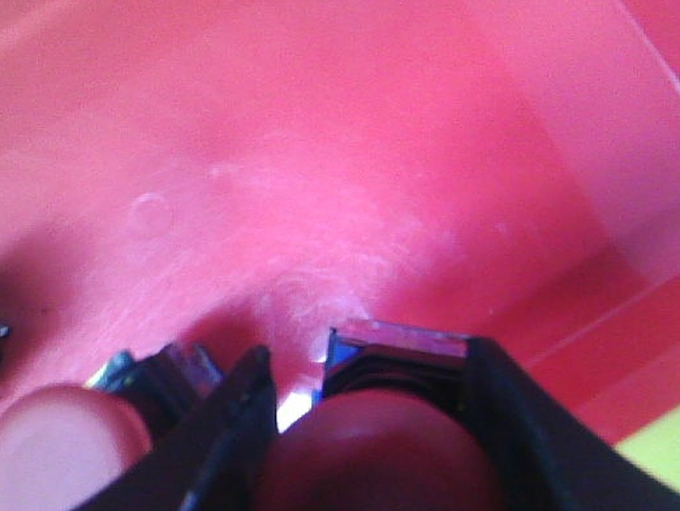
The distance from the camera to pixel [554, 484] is 2.8 in.
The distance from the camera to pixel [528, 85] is 8.4 in.
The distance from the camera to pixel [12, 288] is 9.3 in.
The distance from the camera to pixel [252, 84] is 9.0 in.
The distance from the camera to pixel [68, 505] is 5.6 in.
